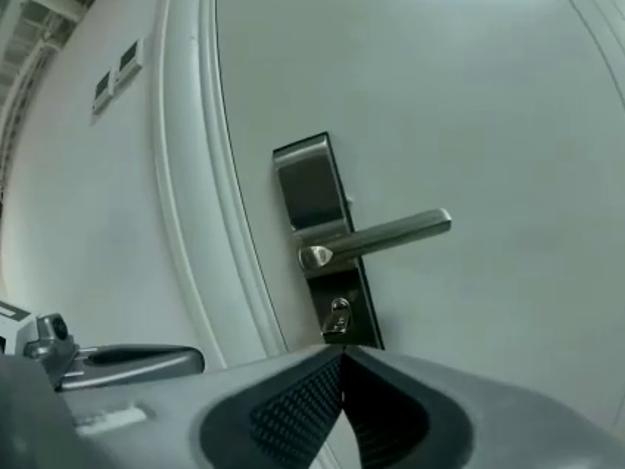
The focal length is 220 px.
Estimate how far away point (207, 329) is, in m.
0.260
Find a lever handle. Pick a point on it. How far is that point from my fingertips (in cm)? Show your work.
Where the fingertips would meet: at (330, 336), depth: about 10.7 cm
Lever handle: at (420, 226), depth: about 16.7 cm
Forward = object depth - fingertip depth = 16.7 - 10.7 = 6.0 cm
Right of the fingertips: about 6.6 cm
Down from the fingertips: about -5.7 cm
Total distance = sqrt(forward^2 + right^2 + down^2) = sqrt(6.0^2 + 6.6^2 + (-5.7)^2) = 10.6 cm
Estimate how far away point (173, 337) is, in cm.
30.3
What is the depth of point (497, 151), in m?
0.209
